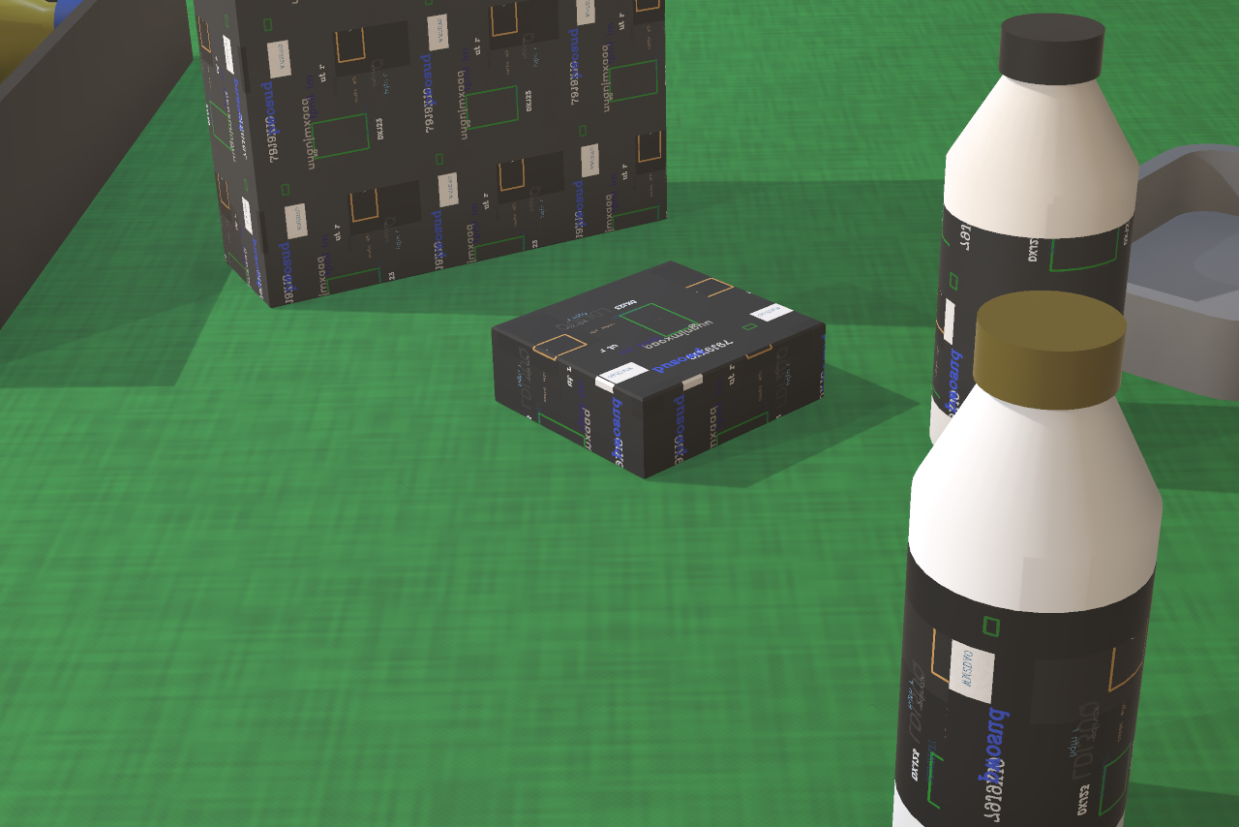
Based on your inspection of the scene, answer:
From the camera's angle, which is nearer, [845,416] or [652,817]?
[652,817]

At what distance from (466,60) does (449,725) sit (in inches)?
12.54

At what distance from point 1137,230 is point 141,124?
466 millimetres

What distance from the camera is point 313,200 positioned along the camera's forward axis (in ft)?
2.37

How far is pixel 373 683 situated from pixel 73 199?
377 mm

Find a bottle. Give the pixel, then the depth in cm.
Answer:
(1028, 582), 39.1 cm

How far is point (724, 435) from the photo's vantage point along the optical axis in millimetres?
627

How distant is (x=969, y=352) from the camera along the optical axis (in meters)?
0.59

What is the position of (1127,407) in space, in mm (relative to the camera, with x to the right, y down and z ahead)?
(170, -2, 646)

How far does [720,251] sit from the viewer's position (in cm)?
77.4

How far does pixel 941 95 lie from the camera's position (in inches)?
37.20

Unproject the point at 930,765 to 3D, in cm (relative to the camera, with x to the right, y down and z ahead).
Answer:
(6.9, 7.8, 42.5)

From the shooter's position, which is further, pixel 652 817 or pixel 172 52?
pixel 172 52

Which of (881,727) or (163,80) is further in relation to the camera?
(163,80)

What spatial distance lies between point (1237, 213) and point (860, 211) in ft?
0.50

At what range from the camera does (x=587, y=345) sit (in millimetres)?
631

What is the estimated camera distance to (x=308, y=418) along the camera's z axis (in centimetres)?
65.1

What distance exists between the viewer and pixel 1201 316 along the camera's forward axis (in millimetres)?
642
